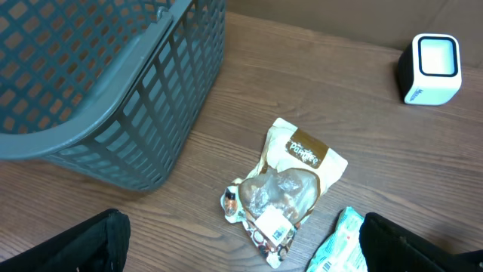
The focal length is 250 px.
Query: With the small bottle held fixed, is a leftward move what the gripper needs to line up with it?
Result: Yes.
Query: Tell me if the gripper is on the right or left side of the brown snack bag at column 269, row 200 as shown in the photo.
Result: Left.
